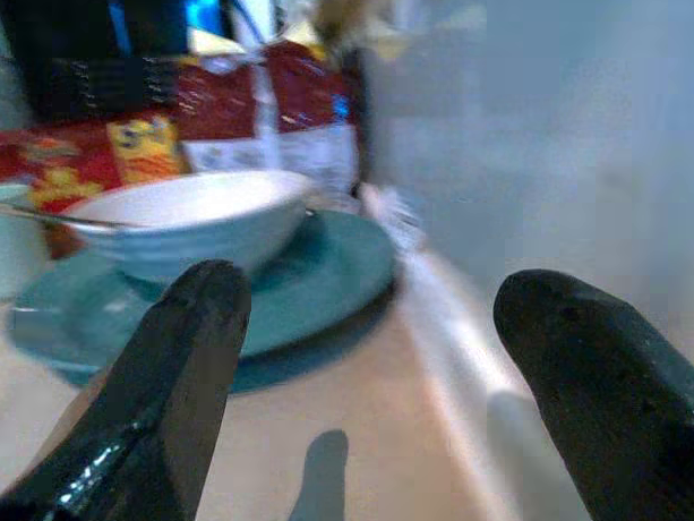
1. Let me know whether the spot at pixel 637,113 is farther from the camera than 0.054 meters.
Yes
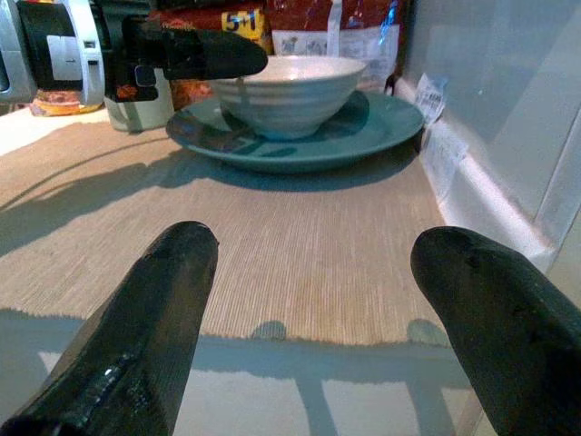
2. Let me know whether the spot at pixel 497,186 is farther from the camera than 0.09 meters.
Yes
